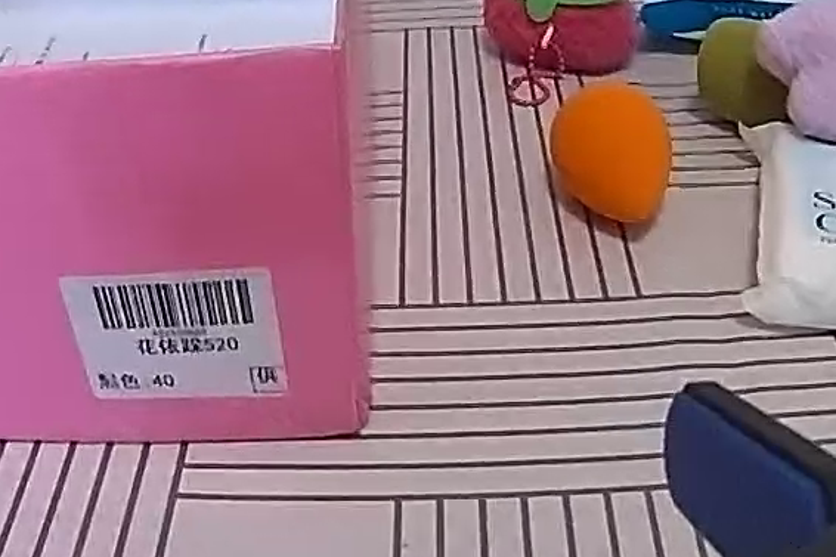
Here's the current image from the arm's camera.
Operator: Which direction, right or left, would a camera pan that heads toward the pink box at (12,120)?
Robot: left
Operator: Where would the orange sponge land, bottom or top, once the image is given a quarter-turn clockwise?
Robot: bottom
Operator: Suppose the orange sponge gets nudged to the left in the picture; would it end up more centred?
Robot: yes
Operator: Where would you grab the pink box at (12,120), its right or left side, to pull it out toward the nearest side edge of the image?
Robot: left
